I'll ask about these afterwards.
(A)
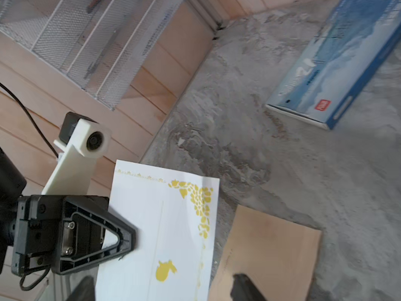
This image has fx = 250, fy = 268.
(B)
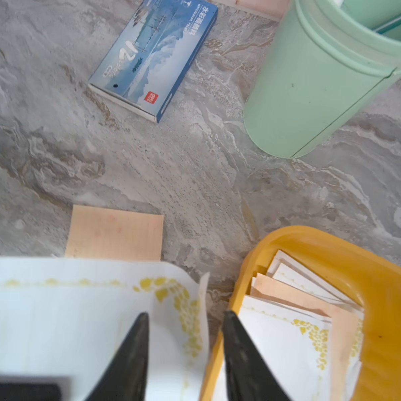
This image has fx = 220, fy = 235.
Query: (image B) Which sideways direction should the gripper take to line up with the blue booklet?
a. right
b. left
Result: b. left
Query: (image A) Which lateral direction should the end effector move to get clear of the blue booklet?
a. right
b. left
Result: b. left
